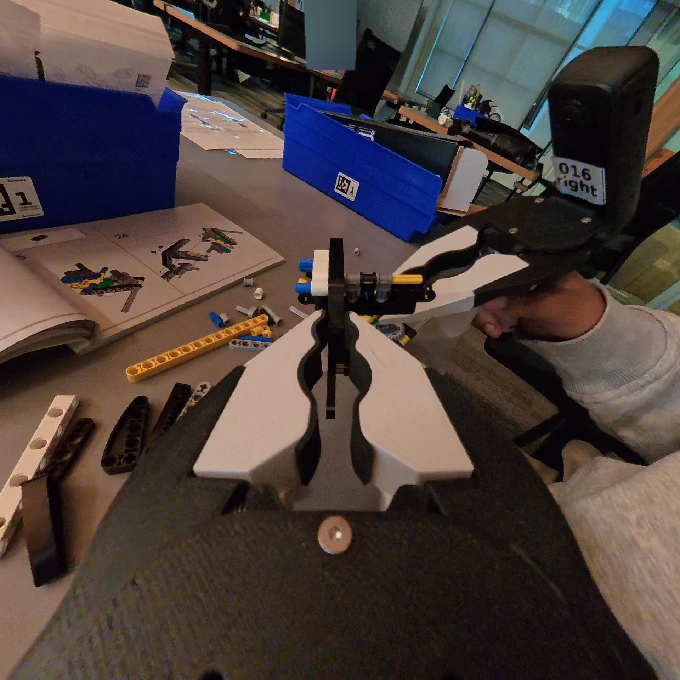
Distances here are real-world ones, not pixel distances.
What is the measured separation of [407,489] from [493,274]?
17.2 cm

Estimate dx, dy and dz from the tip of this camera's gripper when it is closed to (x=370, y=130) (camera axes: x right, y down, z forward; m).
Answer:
(0.048, -0.312, 0.291)

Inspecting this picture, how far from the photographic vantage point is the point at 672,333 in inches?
8.73

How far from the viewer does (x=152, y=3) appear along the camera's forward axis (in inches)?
115.03

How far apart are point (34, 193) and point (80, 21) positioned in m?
0.114

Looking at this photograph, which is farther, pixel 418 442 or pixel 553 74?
pixel 553 74

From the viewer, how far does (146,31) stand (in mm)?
205

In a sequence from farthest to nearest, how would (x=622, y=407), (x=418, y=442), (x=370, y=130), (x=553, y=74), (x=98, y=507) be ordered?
1. (x=553, y=74)
2. (x=370, y=130)
3. (x=622, y=407)
4. (x=98, y=507)
5. (x=418, y=442)

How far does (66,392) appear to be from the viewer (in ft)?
0.517

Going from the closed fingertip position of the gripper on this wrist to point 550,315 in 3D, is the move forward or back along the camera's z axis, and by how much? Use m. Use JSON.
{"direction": "forward", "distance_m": 0.073}

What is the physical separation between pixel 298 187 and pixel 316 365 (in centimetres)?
45.6

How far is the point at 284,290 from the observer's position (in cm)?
28.1

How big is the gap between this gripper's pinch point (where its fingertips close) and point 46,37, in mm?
236

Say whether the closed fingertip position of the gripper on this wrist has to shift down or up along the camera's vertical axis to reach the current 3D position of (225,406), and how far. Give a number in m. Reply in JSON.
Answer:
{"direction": "down", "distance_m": 0.033}

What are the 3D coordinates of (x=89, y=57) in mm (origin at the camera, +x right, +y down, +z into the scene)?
(-164, -184, 186)

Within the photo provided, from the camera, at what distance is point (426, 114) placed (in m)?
1.559

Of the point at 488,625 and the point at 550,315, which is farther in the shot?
the point at 550,315

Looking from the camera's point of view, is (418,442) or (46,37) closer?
(418,442)

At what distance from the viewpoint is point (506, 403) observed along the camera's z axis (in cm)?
137.7

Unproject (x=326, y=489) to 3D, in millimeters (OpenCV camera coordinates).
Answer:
(-8, 89, 169)

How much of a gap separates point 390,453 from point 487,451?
0.024 meters

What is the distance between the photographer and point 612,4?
4253 mm

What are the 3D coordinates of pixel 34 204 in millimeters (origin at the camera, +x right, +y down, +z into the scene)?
(-228, -101, 213)

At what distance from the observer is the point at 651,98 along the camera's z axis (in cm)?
14.2

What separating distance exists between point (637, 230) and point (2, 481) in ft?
6.822

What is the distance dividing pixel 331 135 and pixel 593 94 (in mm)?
367

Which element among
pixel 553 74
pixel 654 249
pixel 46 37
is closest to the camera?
pixel 46 37
